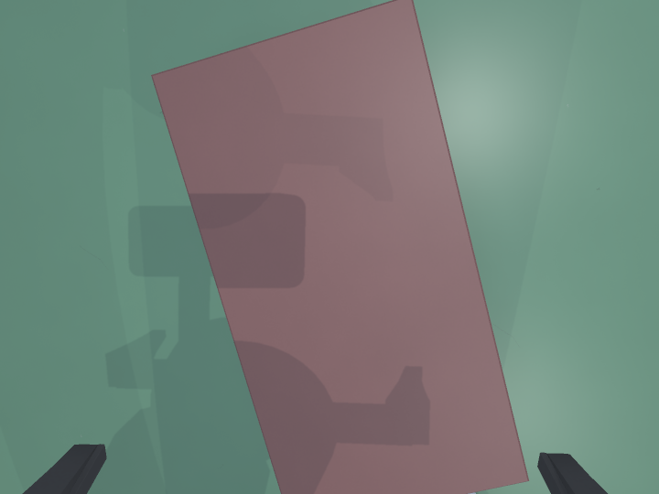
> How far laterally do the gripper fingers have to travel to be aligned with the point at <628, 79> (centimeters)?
right: 16.8
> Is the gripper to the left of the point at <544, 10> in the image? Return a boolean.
True
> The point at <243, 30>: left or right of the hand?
left
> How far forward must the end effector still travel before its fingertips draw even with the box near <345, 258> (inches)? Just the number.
4.3
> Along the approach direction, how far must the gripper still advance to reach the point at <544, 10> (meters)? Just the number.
0.220
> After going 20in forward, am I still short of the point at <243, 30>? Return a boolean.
False
